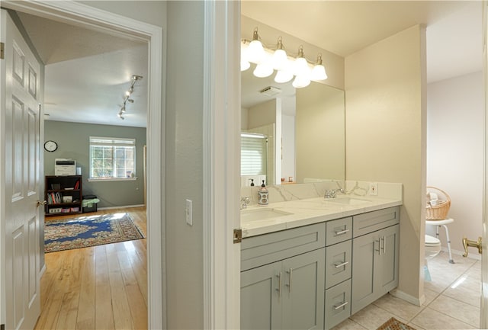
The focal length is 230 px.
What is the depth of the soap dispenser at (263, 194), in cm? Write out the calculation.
Edges: (263, 179), (263, 205)
Physical size ≈ 20.9 cm
Size in the image = 205 − 179 = 26 px
Depth = focal length × physical size / size in the image = 230 × 20.9 / 26 = 184.9 cm
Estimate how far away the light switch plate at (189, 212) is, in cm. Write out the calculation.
Edges: (188, 199), (189, 225)
Physical size ≈ 11.9 cm
Size in the image = √((189 − 188)² + (225 − 199)²) = 26 px
Depth = focal length × physical size / size in the image = 230 × 11.9 / 26 = 105.3 cm
